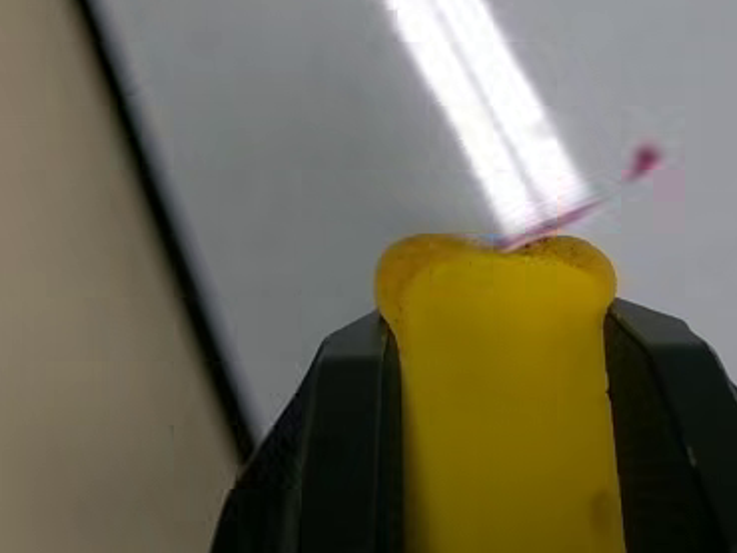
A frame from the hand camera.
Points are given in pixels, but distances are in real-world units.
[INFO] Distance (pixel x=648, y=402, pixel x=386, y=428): 26 mm
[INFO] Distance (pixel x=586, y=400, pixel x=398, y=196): 47 mm
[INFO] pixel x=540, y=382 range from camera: 89 mm
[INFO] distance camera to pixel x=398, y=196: 122 mm
